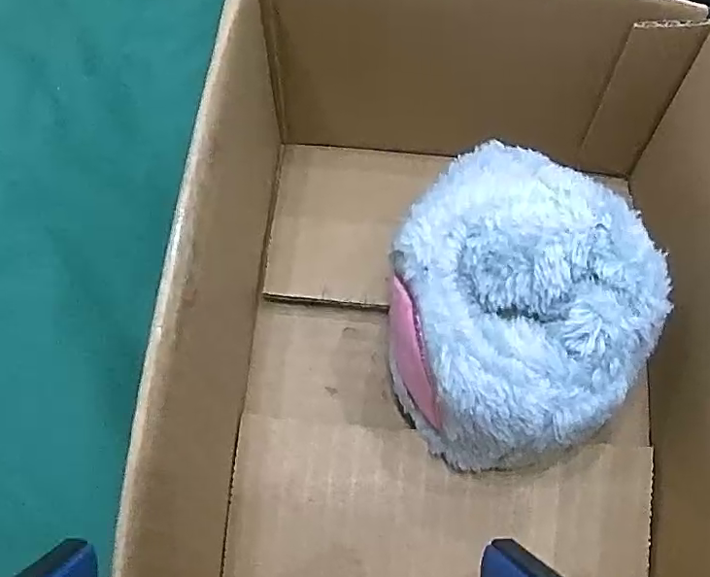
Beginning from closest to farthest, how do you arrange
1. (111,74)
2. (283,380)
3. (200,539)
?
(200,539) < (283,380) < (111,74)

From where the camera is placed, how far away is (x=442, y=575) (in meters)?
0.210

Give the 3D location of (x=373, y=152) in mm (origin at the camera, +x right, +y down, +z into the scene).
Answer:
(8, -53, 277)

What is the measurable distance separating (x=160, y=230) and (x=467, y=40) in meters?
0.140

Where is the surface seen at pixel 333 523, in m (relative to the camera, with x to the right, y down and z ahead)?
(-0.006, 0.073, 0.217)

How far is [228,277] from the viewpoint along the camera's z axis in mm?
205

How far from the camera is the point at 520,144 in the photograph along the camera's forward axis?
0.267 m

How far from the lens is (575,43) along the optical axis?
0.221 meters

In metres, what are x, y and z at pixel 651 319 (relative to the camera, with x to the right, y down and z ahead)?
(0.081, 0.007, 0.185)

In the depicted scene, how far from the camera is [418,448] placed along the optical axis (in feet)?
0.739

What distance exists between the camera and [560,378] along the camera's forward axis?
0.600ft

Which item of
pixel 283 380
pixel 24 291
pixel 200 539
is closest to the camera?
pixel 200 539

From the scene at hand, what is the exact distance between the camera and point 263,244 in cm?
25.1

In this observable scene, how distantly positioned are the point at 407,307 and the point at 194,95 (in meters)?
0.169

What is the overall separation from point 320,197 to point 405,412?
0.283 ft

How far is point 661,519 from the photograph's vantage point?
0.687ft

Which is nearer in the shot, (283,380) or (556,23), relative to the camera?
(556,23)

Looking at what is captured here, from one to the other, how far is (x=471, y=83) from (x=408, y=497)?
0.140 meters

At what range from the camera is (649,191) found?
0.833 ft

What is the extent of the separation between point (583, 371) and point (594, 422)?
0.016m

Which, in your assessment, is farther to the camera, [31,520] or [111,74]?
[111,74]

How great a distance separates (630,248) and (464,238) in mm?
46

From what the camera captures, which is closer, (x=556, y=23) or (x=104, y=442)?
(x=556, y=23)
